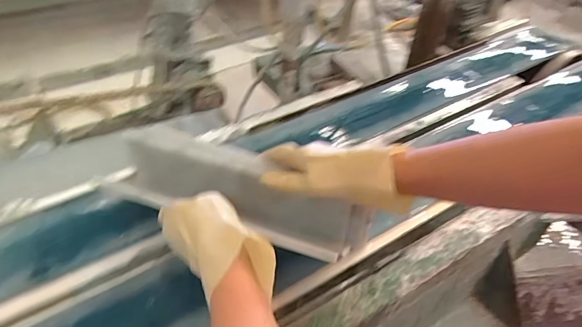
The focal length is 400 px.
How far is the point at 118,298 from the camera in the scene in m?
0.47

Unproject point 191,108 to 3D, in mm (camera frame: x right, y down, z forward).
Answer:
(-406, -223, 1646)

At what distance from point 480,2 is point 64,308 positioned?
1.07 m

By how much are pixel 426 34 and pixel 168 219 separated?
74.9 cm

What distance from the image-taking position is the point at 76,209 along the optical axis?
1.809 feet

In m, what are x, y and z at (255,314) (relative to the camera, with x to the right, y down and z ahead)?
(-0.026, 0.112, 0.298)

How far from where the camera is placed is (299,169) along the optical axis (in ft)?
1.46

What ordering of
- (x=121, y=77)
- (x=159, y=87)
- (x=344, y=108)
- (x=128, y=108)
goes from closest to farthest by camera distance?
(x=344, y=108) → (x=159, y=87) → (x=128, y=108) → (x=121, y=77)

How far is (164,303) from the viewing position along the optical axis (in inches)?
18.14

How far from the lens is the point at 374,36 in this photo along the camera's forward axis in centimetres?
241.1

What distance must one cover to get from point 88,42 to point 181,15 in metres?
1.21

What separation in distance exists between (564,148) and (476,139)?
76 millimetres

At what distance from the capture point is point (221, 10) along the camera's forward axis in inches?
97.60

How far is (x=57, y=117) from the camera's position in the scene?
169.1cm

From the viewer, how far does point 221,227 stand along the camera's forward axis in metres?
0.35

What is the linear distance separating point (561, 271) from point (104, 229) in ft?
3.11

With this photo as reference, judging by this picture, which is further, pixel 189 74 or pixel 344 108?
pixel 189 74

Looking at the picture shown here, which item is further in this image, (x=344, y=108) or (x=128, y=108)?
(x=128, y=108)

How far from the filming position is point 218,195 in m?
0.40

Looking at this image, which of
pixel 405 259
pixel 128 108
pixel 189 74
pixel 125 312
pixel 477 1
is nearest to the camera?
pixel 125 312

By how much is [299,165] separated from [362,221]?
11.3 cm

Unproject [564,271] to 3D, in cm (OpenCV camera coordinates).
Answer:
(61.8, 24.5, 91.1)
